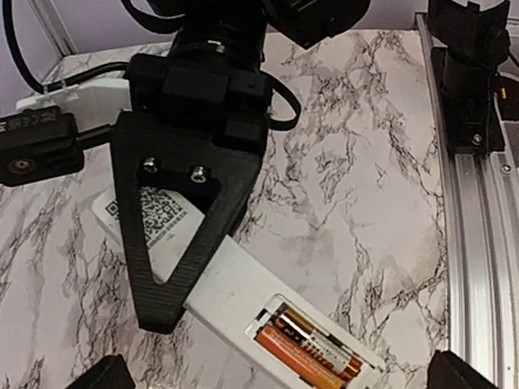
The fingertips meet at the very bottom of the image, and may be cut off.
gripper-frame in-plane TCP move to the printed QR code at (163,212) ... Left by 50 millimeters and up by 1 millimeter.
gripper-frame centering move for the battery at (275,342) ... Go 1 millimeter left and 41 millimeters down.
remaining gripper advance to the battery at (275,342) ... 50 millimeters.
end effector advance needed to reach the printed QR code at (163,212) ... 85 millimeters.
